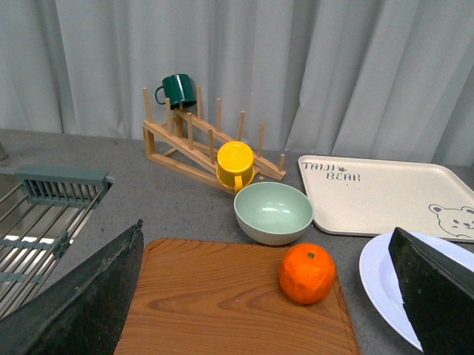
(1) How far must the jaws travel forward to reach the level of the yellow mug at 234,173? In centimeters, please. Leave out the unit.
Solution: 38.9
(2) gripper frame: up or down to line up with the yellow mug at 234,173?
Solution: down
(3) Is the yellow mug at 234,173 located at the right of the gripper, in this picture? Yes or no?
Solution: No.
